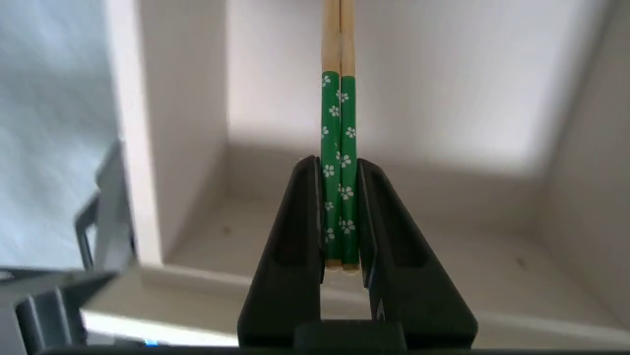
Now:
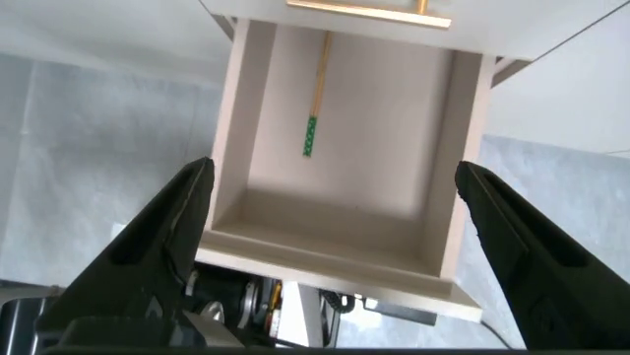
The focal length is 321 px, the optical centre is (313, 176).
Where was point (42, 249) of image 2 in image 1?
[18, 206]
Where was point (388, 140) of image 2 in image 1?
[484, 33]
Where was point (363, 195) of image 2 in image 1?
[433, 142]
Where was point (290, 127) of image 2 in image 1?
[292, 24]
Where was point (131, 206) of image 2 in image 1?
[99, 150]
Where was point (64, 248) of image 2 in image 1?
[41, 203]
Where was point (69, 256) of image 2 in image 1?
[50, 212]
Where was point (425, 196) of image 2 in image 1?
[550, 138]
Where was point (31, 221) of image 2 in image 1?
out of view
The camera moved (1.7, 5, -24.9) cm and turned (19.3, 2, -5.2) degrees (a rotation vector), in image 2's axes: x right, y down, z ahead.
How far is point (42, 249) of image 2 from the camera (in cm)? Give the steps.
Match in image 1: (18, 206)
Lens distortion: small
Without the rotation = (18, 206) rotated by (-19.3, -2, 5.2) degrees = (-36, 294)
Shift in x = -36 - 42 = -78 px
Pixels from centre = -36 - 313 = -349 px
Depth = (focal length * move right - pixels from centre * move ahead) / shift = (321 * 1.7 - (-349) * (-24.9)) / (-78) = (545.7 - 8690.1) / (-78) = -8144.4 / (-78) = 104.4 cm
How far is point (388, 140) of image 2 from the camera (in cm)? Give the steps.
Match in image 1: (484, 33)
Lens distortion: small
Without the rotation = (484, 33) rotated by (-19.3, -2, 5.2) degrees = (464, 164)
Shift in x = 464 - 388 = 76 px
Pixels from centre = 464 - 313 = 151 px
Depth = (focal length * move right - pixels from centre * move ahead) / shift = (321 * 1.7 - 151 * (-24.9)) / 76 = (545.7 - (-3759.9)) / 76 = 4305.6 / 76 = 56.7 cm
